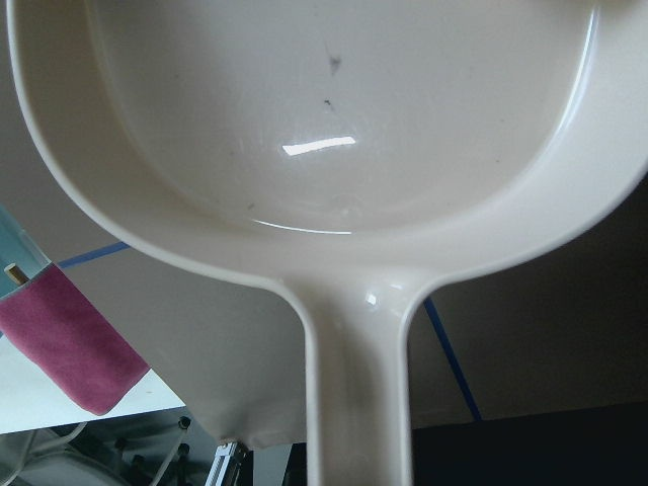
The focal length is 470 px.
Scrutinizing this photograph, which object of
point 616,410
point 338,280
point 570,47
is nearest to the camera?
point 338,280

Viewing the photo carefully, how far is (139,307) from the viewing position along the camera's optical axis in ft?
1.940

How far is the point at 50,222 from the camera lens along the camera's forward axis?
0.530m

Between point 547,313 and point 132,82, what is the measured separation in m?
0.459

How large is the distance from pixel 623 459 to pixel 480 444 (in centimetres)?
16.7

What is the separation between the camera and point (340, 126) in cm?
18.6

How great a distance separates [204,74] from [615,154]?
15.1 centimetres

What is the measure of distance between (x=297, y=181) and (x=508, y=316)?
1.292 ft

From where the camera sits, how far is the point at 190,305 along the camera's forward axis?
572 millimetres

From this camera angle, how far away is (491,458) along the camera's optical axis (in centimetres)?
61.3

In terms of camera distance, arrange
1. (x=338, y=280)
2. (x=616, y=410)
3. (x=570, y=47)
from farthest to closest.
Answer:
(x=616, y=410)
(x=570, y=47)
(x=338, y=280)

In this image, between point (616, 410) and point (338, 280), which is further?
point (616, 410)

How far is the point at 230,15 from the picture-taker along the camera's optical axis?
18.2 cm

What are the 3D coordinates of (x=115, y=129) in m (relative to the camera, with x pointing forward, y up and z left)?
(0.185, 0.046, 0.082)

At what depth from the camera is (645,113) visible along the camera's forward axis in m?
0.150

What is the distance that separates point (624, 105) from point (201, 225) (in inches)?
6.03

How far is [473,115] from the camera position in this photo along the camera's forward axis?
18.3 centimetres

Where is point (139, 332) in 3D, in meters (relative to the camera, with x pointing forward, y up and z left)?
(0.619, -0.114, 0.243)

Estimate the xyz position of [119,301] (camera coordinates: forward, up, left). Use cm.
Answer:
(59.0, -7.0, 25.6)

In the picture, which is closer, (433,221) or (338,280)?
(338,280)

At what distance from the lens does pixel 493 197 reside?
178mm

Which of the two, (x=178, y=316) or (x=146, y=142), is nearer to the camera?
(x=146, y=142)

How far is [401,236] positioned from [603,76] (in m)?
0.092
